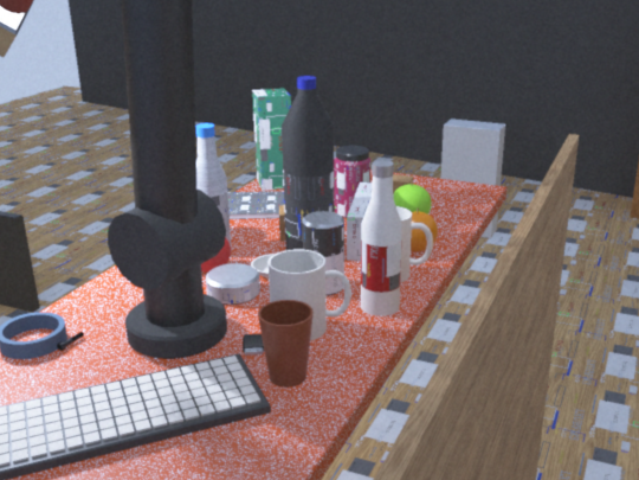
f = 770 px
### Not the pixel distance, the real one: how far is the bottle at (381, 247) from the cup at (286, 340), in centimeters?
~23.7 cm

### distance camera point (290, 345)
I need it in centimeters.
~95.6 cm

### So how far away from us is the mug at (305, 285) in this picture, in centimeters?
~105.6 cm

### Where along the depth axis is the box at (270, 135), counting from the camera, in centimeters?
~164.3 cm

